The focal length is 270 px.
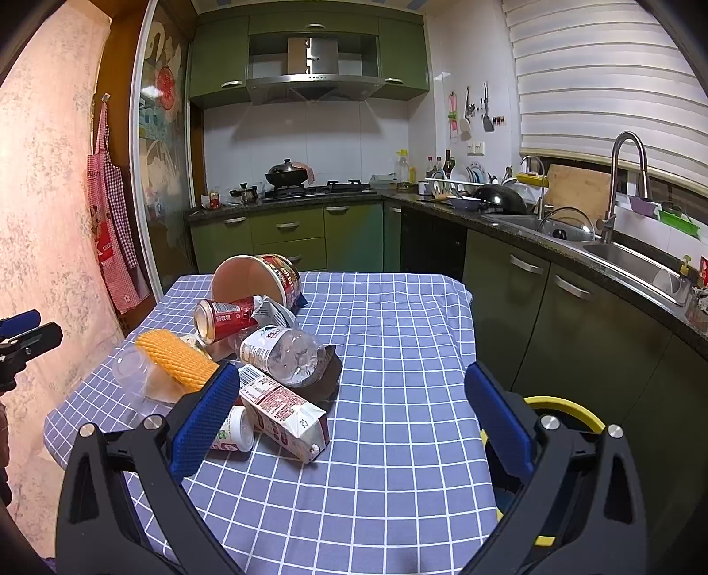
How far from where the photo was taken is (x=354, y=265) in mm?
1801

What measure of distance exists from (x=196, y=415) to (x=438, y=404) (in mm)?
268

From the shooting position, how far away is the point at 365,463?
0.215 meters

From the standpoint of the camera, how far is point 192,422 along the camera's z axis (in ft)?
0.215

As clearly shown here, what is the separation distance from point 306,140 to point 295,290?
1836 millimetres

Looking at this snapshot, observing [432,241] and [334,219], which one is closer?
[432,241]

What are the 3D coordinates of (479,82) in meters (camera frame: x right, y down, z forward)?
(0.800, -1.290, 1.174)

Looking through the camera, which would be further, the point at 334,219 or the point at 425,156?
the point at 425,156

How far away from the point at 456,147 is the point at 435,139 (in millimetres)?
177

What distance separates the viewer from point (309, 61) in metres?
1.384

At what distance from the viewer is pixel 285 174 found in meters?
1.634

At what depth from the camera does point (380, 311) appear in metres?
0.471

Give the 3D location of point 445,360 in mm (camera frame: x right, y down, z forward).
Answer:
(127, 94, 343)

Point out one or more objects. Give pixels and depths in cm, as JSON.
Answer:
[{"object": "carton", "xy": [283, 408], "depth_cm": 21.8}]

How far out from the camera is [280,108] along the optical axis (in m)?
1.702

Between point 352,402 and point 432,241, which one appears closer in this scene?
point 352,402

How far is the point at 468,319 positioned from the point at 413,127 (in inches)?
80.51

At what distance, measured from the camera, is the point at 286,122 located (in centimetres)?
176.1
